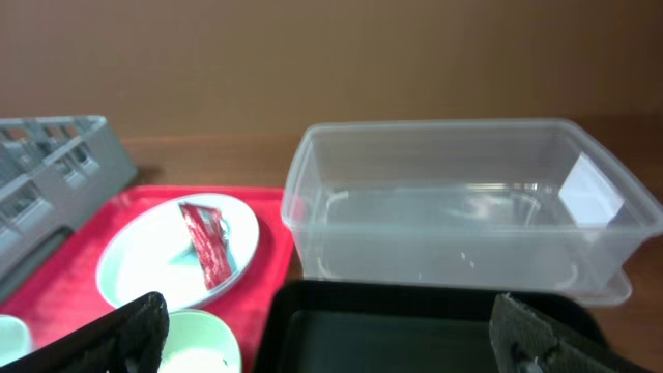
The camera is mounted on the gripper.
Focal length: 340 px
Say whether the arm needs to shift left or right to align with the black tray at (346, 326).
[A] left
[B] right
[B] right
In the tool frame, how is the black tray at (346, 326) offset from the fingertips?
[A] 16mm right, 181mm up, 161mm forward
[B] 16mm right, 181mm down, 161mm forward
[B] 16mm right, 181mm down, 161mm forward
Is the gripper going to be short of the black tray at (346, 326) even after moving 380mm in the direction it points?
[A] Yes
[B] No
[B] No
